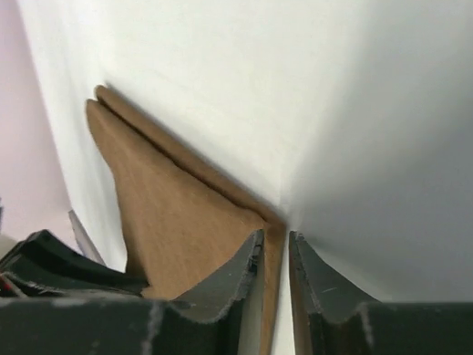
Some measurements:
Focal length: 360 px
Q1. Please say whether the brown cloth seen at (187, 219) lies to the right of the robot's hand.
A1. no

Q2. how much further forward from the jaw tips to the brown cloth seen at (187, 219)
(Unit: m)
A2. About 0.053 m, forward only.

